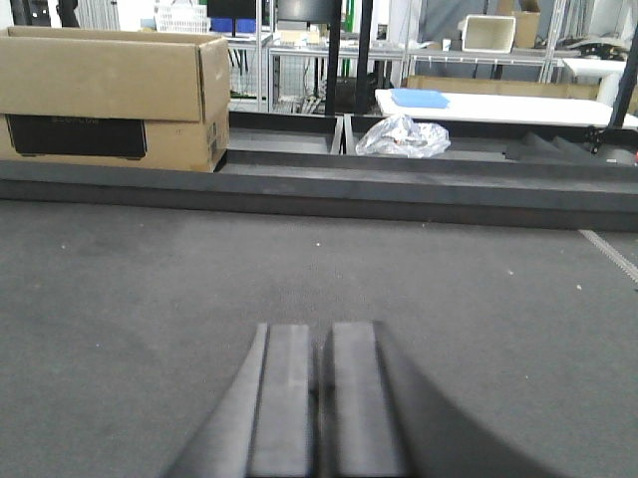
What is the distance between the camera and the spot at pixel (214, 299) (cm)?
66.4 centimetres.
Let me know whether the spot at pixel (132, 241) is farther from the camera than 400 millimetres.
Yes.
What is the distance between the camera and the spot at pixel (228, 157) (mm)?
1121 millimetres.
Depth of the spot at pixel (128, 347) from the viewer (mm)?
571 millimetres.
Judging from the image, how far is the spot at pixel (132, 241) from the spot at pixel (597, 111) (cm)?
195.5 centimetres.
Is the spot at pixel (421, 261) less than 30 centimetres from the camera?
No.
